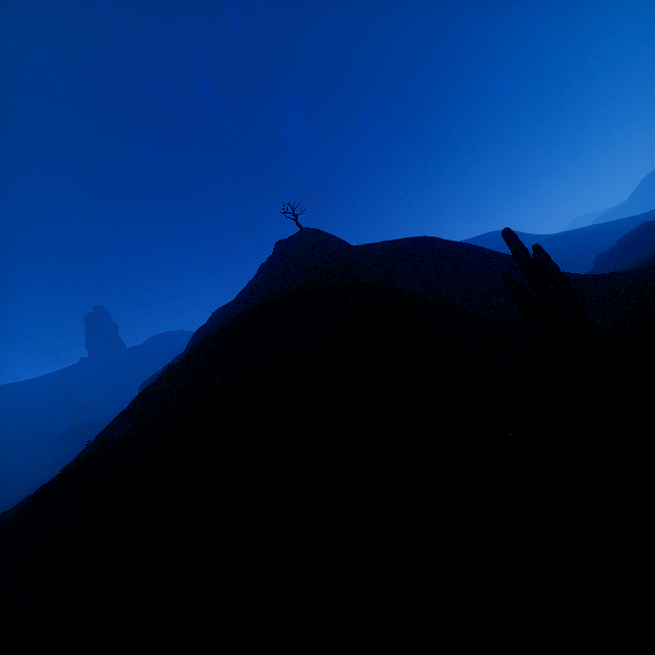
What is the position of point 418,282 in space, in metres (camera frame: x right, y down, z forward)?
(7.00, -3.44, 25.31)

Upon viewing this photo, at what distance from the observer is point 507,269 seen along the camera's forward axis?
24.7 m

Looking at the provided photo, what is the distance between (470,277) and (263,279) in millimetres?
21120

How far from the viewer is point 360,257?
25266 millimetres

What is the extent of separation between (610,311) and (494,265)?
13.6 m

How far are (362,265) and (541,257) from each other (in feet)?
46.9

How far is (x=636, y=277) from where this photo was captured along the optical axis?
740 inches

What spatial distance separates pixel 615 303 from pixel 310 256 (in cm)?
2363

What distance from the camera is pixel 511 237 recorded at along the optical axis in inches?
392

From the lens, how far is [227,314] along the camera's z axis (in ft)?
120

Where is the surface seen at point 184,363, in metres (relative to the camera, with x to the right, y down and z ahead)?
(-6.49, 1.65, 14.89)

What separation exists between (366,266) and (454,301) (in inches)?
283

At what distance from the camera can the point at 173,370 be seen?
666 inches

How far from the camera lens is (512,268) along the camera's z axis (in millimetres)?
24844

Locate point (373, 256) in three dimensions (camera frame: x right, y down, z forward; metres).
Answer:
(3.60, -5.63, 25.92)

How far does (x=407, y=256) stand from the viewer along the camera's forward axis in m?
28.5

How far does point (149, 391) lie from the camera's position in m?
17.2
